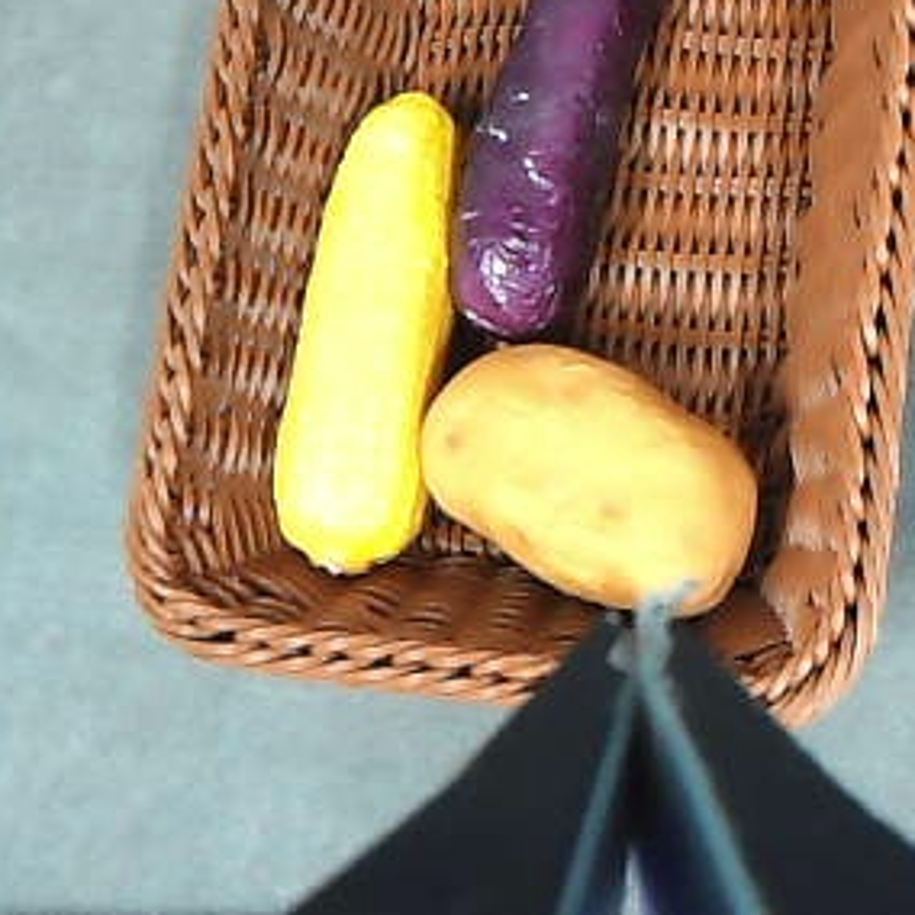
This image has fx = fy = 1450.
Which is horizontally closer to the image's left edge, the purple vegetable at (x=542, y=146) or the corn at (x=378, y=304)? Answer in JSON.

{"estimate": "the corn"}

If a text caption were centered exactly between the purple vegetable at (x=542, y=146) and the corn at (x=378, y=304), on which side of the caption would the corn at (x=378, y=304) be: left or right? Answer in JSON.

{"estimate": "left"}

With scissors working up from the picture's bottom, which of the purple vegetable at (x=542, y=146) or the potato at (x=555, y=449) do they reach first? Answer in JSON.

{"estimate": "the potato"}

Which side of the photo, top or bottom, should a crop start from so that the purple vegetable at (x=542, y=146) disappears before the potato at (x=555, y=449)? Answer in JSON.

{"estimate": "top"}

